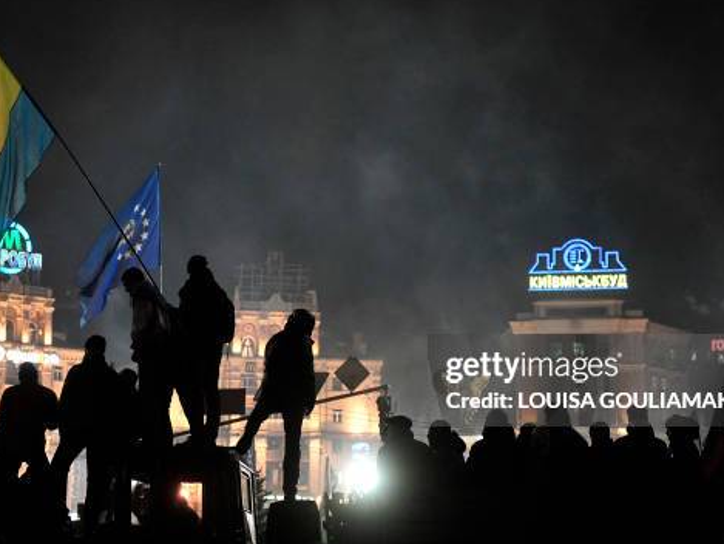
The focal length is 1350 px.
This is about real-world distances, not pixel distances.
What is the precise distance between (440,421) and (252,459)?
24887 mm

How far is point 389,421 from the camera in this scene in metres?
14.0

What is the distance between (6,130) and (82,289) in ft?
14.4

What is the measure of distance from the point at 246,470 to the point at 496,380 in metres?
39.7

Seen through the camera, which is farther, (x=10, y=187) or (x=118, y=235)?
(x=118, y=235)

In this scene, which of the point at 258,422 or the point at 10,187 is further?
the point at 10,187

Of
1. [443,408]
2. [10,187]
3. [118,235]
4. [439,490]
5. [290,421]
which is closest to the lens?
[439,490]

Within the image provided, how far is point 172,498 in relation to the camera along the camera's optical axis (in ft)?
29.4

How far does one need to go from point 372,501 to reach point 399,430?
8.21 feet

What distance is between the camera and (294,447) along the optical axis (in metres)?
14.7

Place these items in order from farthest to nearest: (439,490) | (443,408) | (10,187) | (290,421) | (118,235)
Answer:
(443,408) → (118,235) → (10,187) → (290,421) → (439,490)

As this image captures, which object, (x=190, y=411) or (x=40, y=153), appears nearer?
(x=190, y=411)

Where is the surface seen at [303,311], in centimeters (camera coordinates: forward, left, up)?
(1429, 62, -42)

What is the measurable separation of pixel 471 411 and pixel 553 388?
304 cm

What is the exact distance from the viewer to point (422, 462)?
13472 millimetres

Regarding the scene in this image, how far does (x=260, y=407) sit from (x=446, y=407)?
91.6 ft

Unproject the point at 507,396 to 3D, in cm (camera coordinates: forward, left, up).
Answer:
(4534, -488, -418)

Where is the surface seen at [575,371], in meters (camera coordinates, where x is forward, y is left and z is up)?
(44.91, -7.10, -3.32)

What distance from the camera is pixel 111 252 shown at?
21602mm

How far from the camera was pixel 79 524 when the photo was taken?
13.7 meters

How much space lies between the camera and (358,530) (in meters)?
11.2

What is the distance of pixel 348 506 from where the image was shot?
1136 cm

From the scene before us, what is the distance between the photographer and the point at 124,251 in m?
21.7
